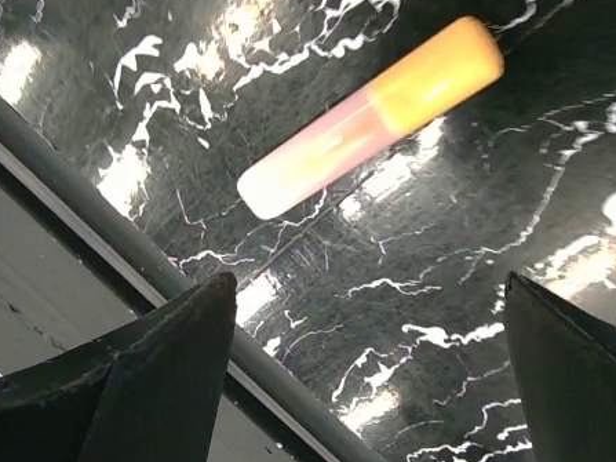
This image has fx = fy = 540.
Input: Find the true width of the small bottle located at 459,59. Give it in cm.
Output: 2.3 centimetres
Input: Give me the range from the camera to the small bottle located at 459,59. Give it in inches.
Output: 7.1 inches
